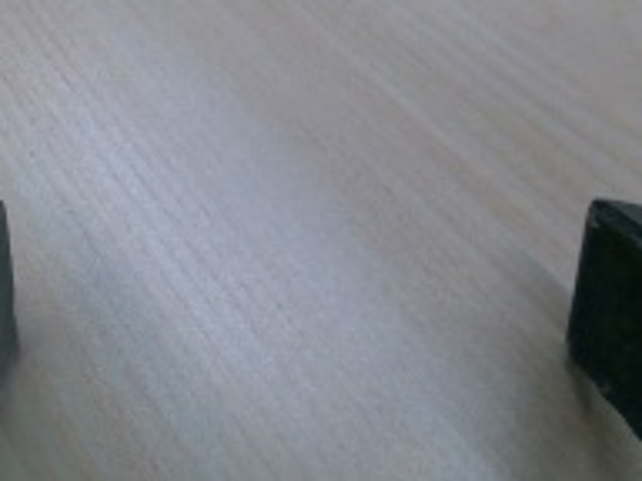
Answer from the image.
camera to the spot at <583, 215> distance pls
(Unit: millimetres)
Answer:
The depth is 120 millimetres.
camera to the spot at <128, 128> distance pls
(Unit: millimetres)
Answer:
The depth is 118 millimetres.
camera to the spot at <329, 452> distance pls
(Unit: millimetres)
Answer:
The depth is 99 millimetres.
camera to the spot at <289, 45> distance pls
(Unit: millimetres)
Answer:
The depth is 129 millimetres.
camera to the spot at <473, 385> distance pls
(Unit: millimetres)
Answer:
The depth is 106 millimetres.
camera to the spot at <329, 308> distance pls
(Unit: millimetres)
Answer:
The depth is 108 millimetres.
